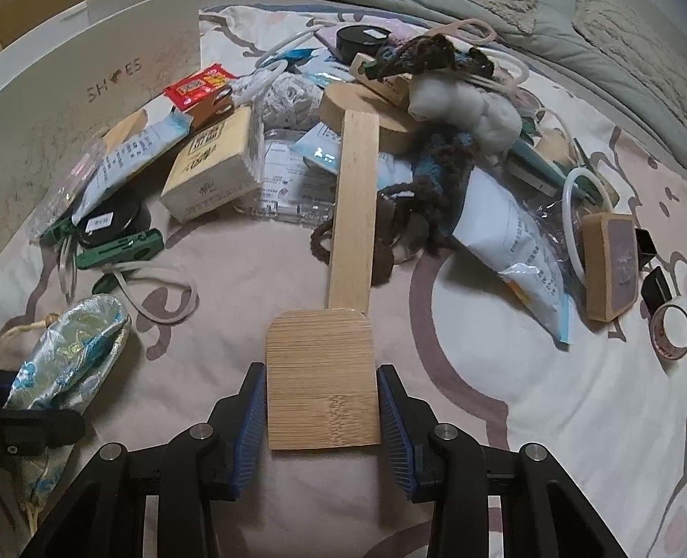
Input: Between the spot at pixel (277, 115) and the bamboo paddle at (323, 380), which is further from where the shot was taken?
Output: The spot at pixel (277, 115)
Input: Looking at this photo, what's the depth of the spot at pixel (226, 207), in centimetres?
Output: 16.4 centimetres
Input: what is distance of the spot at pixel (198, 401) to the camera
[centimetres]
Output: 11.2 centimetres
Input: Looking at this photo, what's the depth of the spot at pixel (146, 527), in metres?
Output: 0.079 metres
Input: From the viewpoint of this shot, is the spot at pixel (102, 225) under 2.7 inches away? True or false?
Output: False
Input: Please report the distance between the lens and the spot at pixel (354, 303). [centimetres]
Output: 13.1 centimetres
